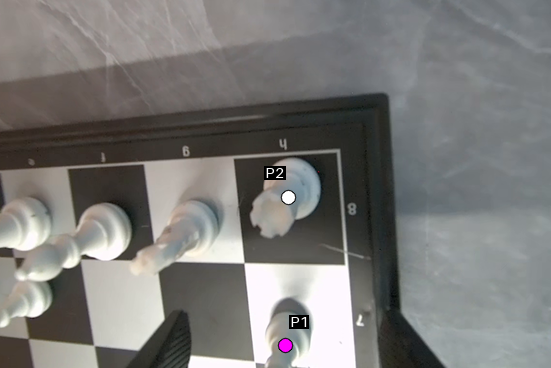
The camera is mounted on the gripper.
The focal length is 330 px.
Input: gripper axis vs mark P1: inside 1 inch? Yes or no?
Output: Yes.
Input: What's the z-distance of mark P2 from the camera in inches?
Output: 3
